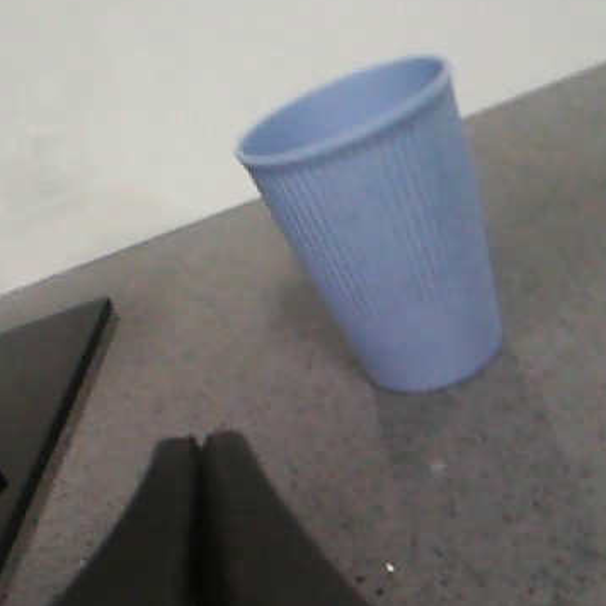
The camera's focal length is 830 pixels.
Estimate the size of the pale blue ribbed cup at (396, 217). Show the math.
True span ≈ 12.7 cm
Endpoints: (329, 83), (474, 374)
Span in the image = √((474 − 329)² + (374 − 83)²) = 325 px
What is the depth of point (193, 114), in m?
0.585
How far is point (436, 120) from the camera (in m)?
0.272
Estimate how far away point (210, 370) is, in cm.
40.3
